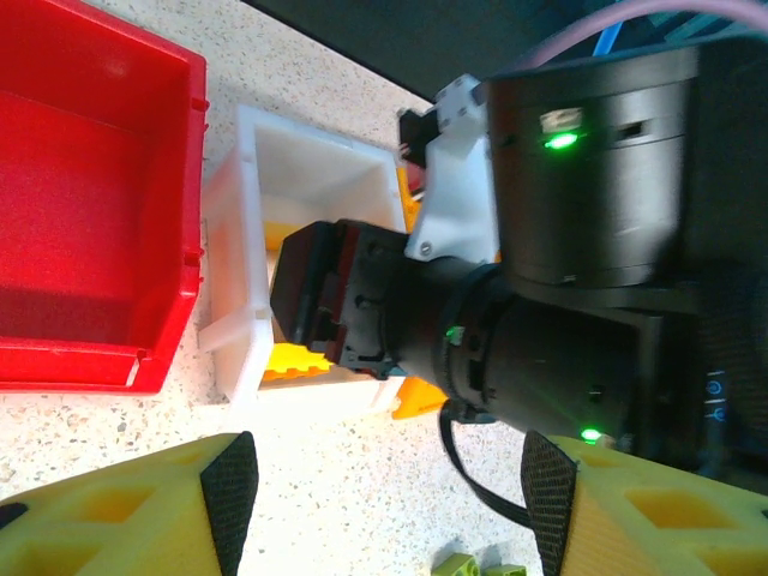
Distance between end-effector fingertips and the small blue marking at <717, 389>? 3.1 in
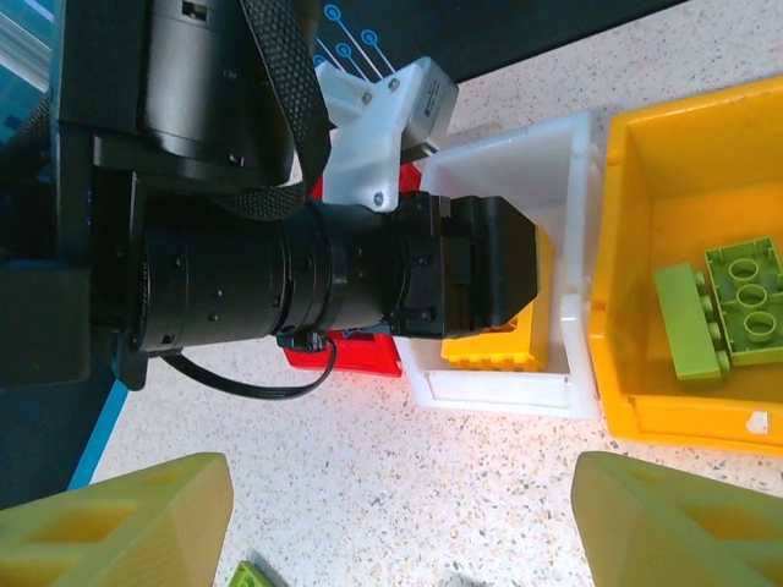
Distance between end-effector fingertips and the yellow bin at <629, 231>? 9.0 in
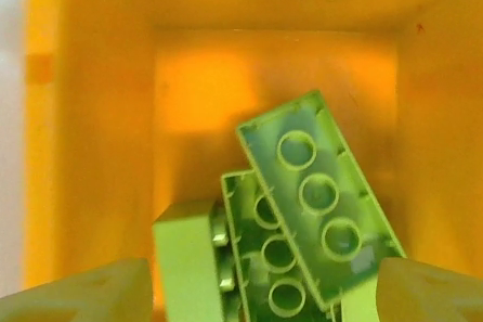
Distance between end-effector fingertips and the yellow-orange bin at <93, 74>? 2.7 in
